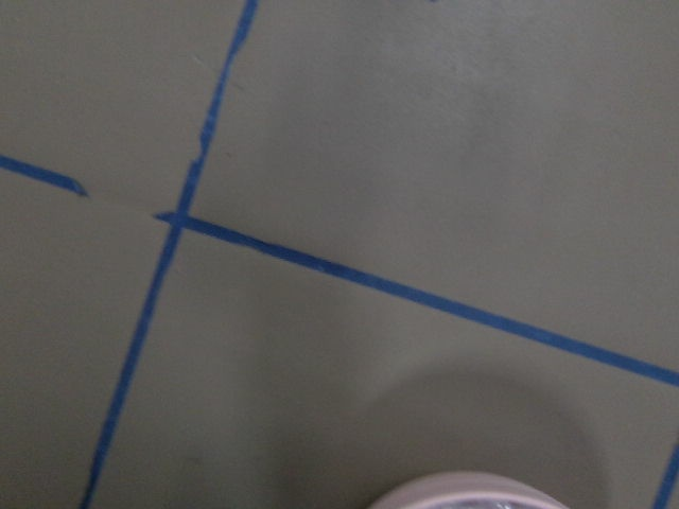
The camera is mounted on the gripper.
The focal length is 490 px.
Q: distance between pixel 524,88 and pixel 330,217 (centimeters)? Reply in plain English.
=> Straight-line distance, pixel 524,88 to pixel 330,217: 16.7 centimeters.
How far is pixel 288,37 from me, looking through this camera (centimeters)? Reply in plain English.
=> Measured from the camera, pixel 288,37 is 36.0 centimeters away.
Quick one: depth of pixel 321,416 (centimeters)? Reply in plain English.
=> Along the camera's viewing axis, pixel 321,416 is 36.6 centimeters out.
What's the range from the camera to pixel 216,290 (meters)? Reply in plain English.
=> From the viewpoint of this photo, pixel 216,290 is 0.368 meters away.
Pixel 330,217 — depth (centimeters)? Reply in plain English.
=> Relative to the camera, pixel 330,217 sits at a depth of 36.2 centimeters.
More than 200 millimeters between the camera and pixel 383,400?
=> Yes
